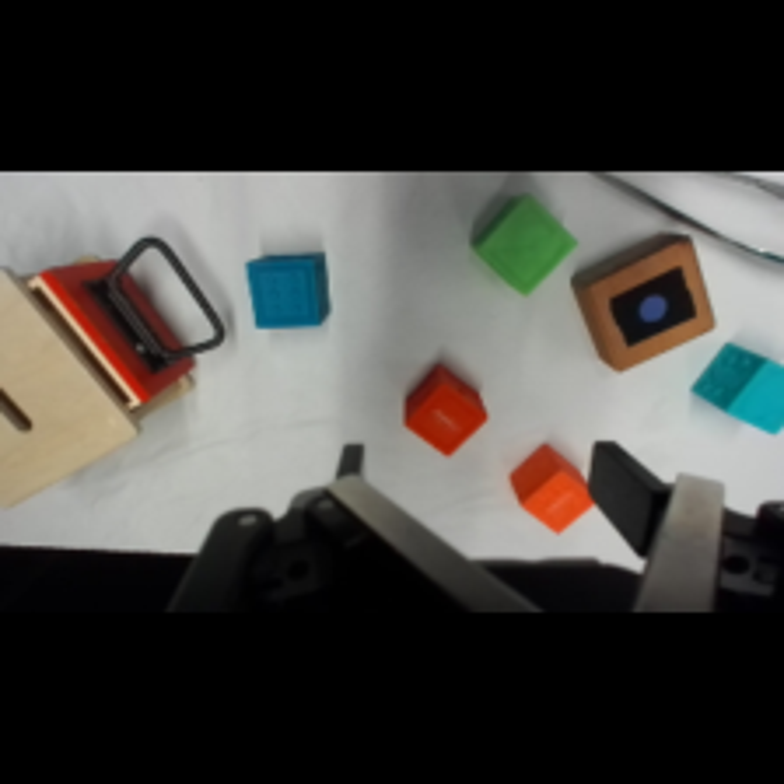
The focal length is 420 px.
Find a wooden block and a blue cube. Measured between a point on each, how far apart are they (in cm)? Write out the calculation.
Wooden block: pixel (649, 299), depth: about 35.1 cm
Blue cube: pixel (288, 292), depth: about 34.9 cm
Gap in the image plane: about 29.8 cm
Depth gap = 35.1 - 34.9 = 0.2 cm
Total distance = sqrt(gap in the image plane^2 + depth gap^2) = sqrt(29.8^2 + 0.2^2) = 29.8 cm
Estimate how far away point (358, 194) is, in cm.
36.2
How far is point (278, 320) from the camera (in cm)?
35.8
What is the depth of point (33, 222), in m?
0.378
